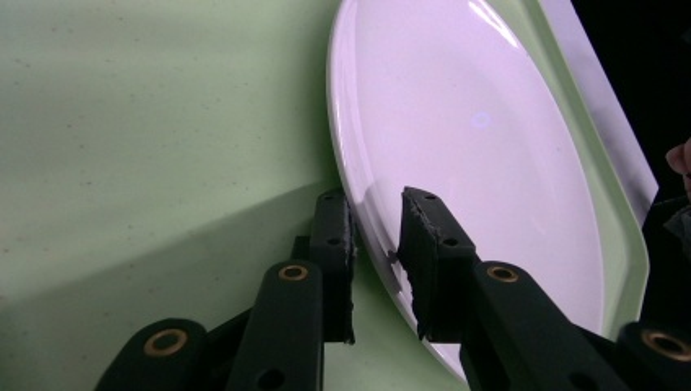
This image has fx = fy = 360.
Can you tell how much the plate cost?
No, I can't tell the plate's price from a photo.
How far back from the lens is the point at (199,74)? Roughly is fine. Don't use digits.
Ten centimetres
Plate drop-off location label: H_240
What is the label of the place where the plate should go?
The plate should go to the location labelled H_240.
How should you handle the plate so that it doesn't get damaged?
Grip it firmly but gently by the rim, keep it level, and set it down softly so it doesn't chip or break.
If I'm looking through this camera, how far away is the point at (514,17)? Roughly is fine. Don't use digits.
Twenty-nine centimetres
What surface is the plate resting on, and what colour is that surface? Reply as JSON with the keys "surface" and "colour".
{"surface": "tray", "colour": "light green"}
